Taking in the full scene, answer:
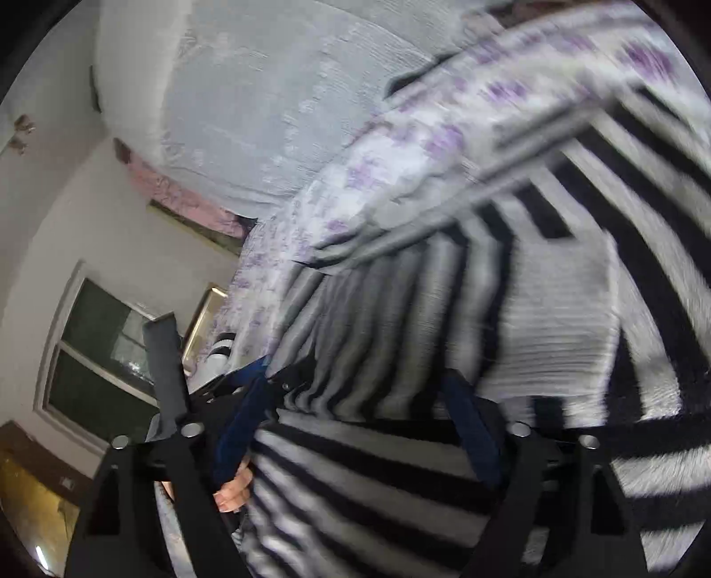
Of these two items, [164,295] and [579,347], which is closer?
[579,347]

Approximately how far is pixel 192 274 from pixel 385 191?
168.6 centimetres

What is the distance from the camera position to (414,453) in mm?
119

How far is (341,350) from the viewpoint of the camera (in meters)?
0.212

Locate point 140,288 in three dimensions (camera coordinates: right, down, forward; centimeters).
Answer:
(-141.6, -9.3, 136.3)

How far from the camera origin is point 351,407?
0.556 feet

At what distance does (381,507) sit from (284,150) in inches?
30.96

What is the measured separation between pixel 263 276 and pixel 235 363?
0.766ft

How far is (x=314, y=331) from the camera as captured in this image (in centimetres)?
26.6

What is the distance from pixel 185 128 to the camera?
2.009 ft

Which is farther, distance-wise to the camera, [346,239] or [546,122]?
[346,239]

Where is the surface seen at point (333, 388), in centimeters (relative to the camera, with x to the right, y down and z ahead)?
(-1.9, 6.3, 19.5)

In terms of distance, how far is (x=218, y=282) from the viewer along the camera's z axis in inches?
64.85

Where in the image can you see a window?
(98,356)

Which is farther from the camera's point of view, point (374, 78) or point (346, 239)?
point (374, 78)

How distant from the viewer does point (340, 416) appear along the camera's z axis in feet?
0.571

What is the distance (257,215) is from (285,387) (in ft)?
3.243

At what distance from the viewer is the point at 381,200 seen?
0.294m
